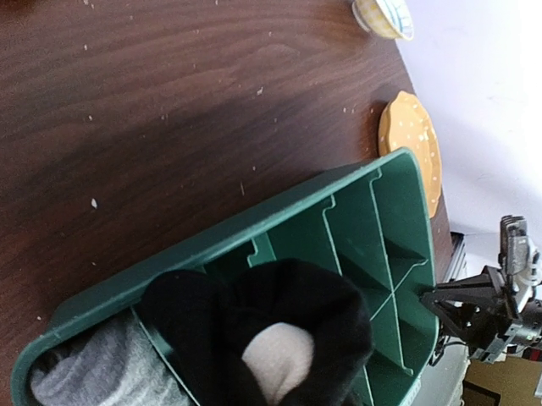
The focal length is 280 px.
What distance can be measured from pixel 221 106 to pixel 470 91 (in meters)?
0.497

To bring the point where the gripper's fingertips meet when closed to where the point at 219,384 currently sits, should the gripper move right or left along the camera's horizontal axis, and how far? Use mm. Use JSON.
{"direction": "left", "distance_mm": 17}

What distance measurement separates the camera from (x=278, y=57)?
0.242 metres

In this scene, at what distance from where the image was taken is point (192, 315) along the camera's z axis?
0.079m

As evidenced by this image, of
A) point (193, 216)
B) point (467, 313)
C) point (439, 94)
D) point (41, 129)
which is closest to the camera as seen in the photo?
point (41, 129)

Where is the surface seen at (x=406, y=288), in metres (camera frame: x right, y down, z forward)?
(0.137, 0.084, 0.278)

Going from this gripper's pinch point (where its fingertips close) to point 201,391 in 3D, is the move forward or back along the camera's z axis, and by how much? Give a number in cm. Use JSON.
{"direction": "back", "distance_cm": 2.7}

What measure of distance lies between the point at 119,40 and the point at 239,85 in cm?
10.2

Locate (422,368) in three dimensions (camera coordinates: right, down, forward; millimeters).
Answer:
(152, 167, 245)

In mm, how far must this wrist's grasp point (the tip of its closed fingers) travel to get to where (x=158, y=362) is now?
65

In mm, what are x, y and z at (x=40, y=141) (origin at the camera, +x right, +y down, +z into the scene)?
(-140, -41, 123)

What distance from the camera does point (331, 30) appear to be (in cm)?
29.8

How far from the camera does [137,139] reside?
6.46 inches

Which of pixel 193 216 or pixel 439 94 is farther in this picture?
pixel 439 94

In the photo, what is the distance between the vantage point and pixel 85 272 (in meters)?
0.141

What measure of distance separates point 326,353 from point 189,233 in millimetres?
142

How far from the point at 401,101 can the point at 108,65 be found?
369 mm

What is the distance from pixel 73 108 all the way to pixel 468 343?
0.396 m

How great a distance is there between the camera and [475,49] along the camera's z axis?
38.1 cm

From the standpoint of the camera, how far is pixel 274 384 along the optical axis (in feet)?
0.221

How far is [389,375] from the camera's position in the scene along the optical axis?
247 mm

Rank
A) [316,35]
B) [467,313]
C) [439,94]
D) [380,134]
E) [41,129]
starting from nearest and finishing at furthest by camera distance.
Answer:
[41,129] → [467,313] → [316,35] → [380,134] → [439,94]

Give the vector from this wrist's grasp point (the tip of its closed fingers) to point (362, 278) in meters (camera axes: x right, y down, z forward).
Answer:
(0.071, 0.006, 0.141)

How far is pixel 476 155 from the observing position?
0.491m

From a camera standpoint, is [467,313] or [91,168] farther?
[467,313]

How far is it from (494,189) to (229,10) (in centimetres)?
60.5

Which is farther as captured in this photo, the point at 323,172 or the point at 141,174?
the point at 323,172
